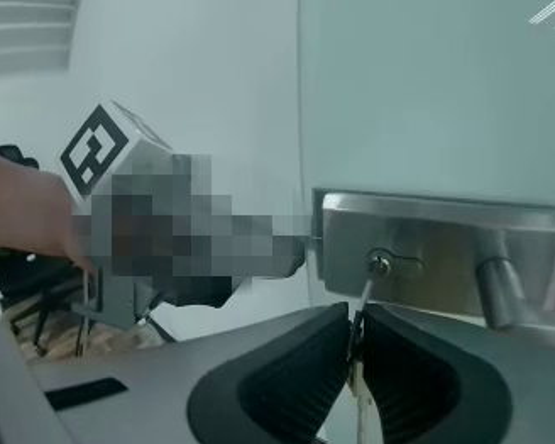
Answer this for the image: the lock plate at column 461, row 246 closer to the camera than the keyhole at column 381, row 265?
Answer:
Yes
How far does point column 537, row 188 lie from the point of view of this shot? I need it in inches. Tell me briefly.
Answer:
The camera sees point column 537, row 188 at a depth of 3.8 inches.
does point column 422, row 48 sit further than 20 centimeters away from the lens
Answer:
No
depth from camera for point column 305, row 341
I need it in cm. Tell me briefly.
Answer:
Point column 305, row 341 lies at roughly 8.2 centimeters from the camera.
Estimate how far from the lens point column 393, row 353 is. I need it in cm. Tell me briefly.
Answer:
The distance from the camera to point column 393, row 353 is 7.9 centimeters.
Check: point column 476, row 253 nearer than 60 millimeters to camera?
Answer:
No
